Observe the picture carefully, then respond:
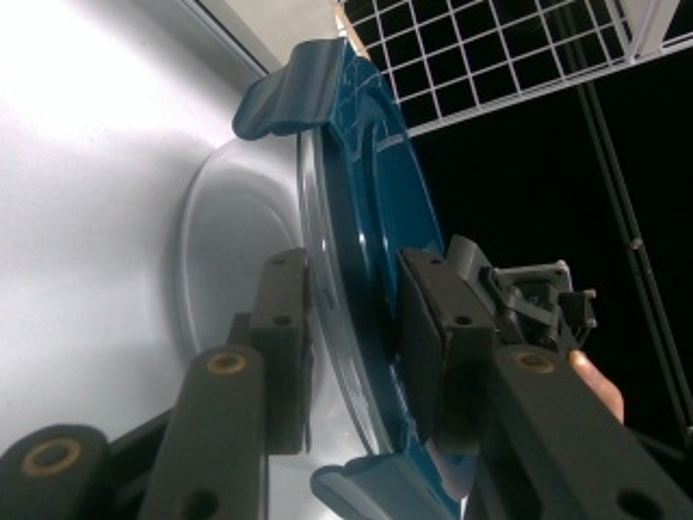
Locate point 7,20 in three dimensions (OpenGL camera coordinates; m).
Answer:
(-0.083, 0.059, -0.108)

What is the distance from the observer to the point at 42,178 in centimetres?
10.8

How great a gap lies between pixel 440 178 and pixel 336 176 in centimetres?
130.0

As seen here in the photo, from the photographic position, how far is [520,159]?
1.278 metres

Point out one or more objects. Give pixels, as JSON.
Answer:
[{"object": "dark blue lid", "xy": [380, 206]}]

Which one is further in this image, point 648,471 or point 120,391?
point 120,391

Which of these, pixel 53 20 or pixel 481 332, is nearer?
pixel 481 332

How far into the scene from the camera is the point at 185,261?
14.6 centimetres

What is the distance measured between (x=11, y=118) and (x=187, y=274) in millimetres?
62

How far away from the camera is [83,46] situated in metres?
0.130

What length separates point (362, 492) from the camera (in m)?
0.097

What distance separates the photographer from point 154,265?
5.49 inches

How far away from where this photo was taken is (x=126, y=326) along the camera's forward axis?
0.408ft

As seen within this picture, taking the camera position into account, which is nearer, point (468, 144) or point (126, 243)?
point (126, 243)

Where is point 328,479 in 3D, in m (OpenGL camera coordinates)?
(-0.004, -0.045, -0.096)

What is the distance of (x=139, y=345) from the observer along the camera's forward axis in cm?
12.7

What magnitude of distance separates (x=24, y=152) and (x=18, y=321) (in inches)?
1.59

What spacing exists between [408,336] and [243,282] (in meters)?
0.098
